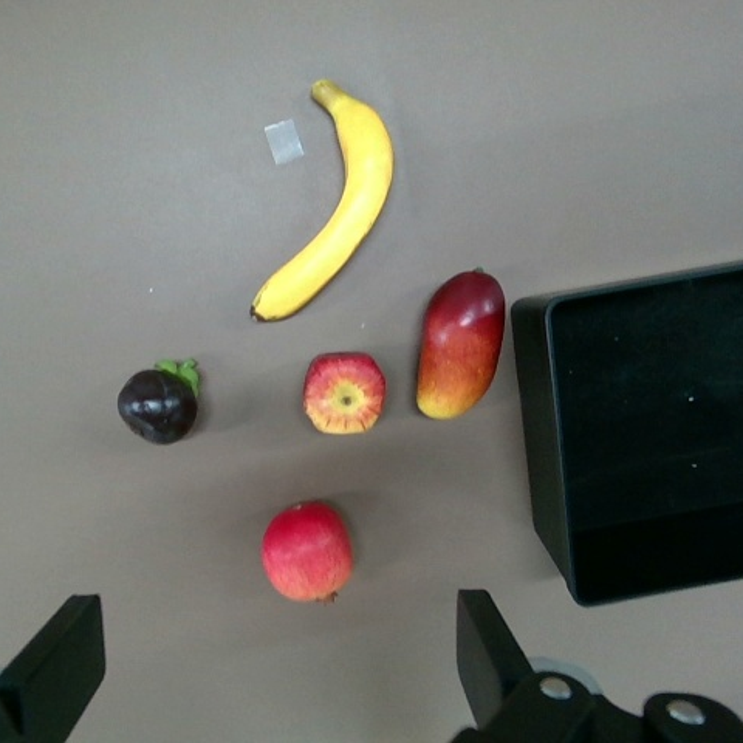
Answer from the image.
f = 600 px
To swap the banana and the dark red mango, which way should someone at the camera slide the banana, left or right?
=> right
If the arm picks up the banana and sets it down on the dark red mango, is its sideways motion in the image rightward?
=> yes
